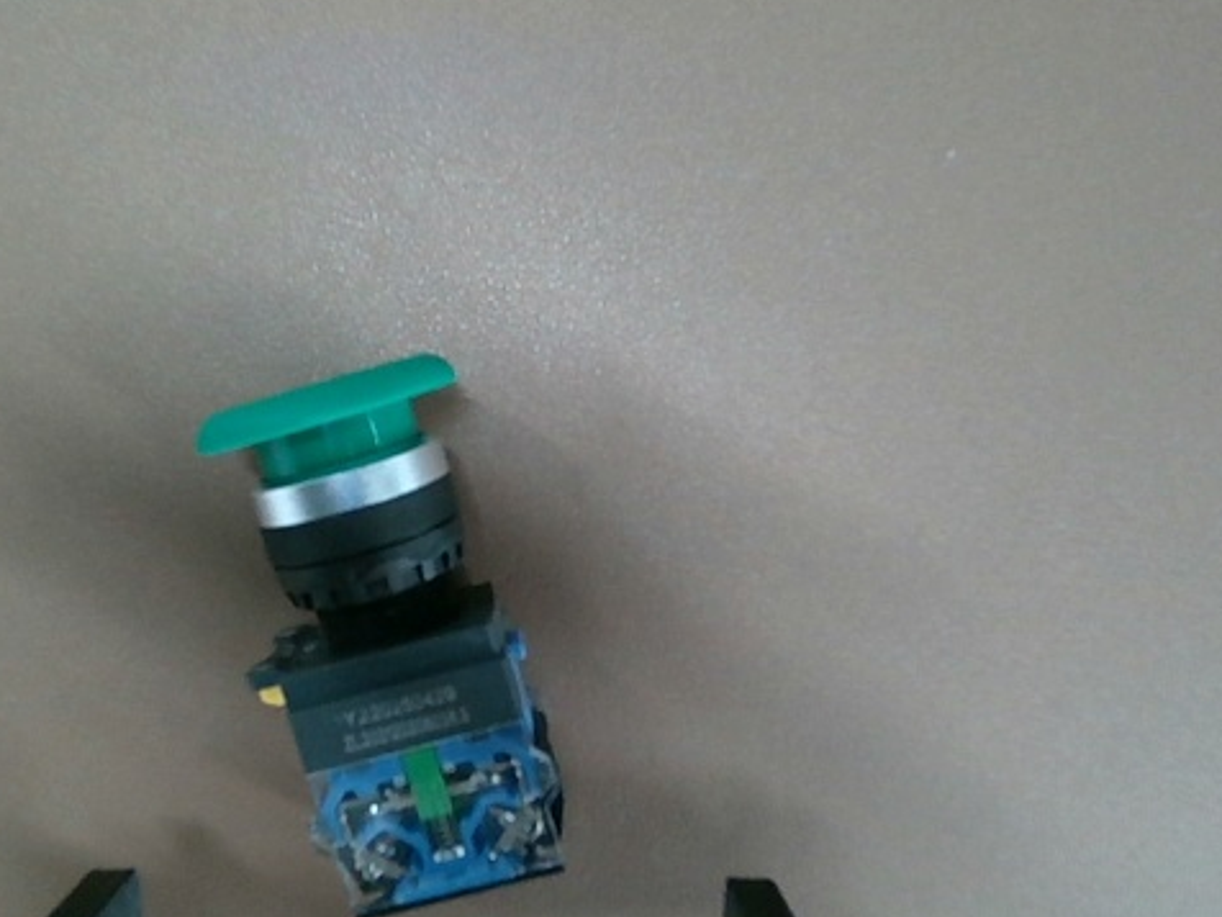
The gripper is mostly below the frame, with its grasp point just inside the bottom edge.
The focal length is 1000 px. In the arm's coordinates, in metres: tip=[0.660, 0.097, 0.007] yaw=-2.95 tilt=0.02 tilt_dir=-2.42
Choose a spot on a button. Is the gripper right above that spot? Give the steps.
Button: pixel (376, 666)
Going straight down, the gripper lands at: (444, 873)
Offset right in the image ≈ -0.008 m
Offset up in the image ≈ 0.044 m
Image right, in the arm's axes = (cos(yaw), sin(yaw)) = (cos(-2.95), sin(-2.95)) = (-0.982, -0.190)
Image up, in the arm's axes = (-sin(yaw), cos(yaw)) = (0.190, -0.982)
Move = offset right * image right + offset up * image up = -0.008 * (-0.982, -0.190) + 0.044 * (0.190, -0.982) = (0.016, -0.042) m
Goal = tip + move = (0.660, 0.097) + (0.016, -0.042) = (0.676, 0.055) m
Length of the move = sqrt(0.016^2 + (-0.042)^2) = 0.045 m
Lined up (within 0.02 m)? 0.045 >= 0.02, so no
